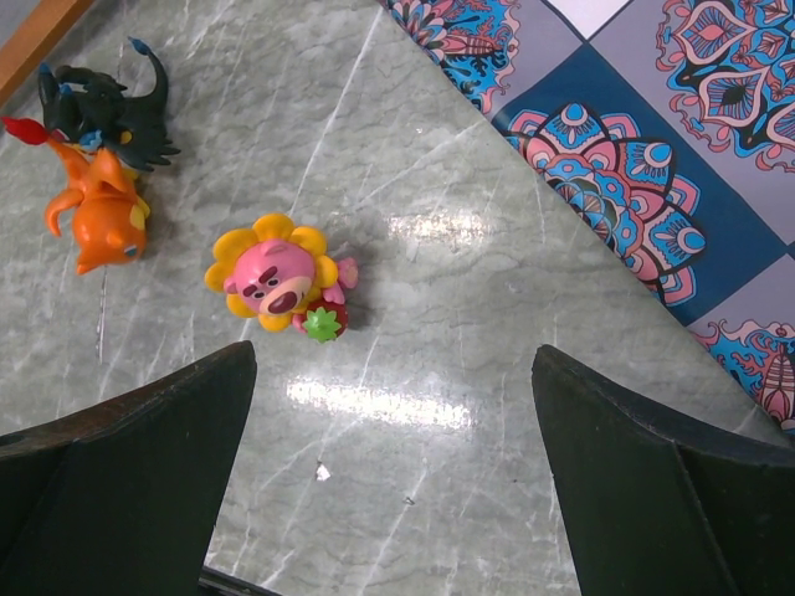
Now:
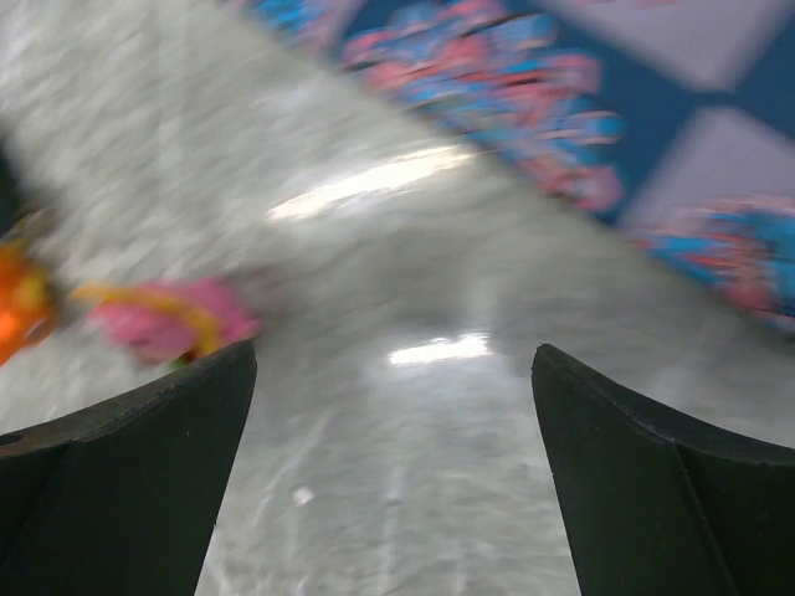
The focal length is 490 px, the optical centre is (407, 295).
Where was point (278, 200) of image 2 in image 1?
[401, 213]
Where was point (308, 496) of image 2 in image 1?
[328, 474]
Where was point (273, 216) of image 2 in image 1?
[391, 224]
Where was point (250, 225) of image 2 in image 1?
[368, 225]
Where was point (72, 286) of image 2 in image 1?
[173, 224]
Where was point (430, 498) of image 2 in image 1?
[445, 505]
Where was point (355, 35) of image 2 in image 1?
[521, 111]
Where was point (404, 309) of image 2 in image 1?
[481, 334]
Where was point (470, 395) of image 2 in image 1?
[513, 423]
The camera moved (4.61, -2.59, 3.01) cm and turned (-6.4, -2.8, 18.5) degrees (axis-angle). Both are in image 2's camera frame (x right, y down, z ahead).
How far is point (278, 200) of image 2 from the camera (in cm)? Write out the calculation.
In image 1: (401, 213)
Lens distortion: small
With the camera's turn undone = (401, 213) rotated by (6.4, 2.8, -18.5) degrees = (389, 159)
Disparity in x = 389 - 278 = 111 px
Pixels from centre = 389 - 407 = -18 px
Depth = (focal length * move right - pixels from centre * move ahead) / disparity = (490 * 4.61 - (-18) * 3.01) / 111 = (2258.9 - (-54.18)) / 111 = 2313.08 / 111 = 20.8 cm
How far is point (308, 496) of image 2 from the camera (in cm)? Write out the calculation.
In image 1: (328, 474)
Lens distortion: small
With the camera's turn undone = (328, 474) rotated by (6.4, 2.8, -18.5) degrees = (404, 426)
Disparity in x = 404 - 308 = 96 px
Pixels from centre = 404 - 407 = -3 px
Depth = (focal length * move right - pixels from centre * move ahead) / disparity = (490 * 4.61 - (-3) * 3.01) / 96 = (2258.9 - (-9.03)) / 96 = 2267.93 / 96 = 23.6 cm
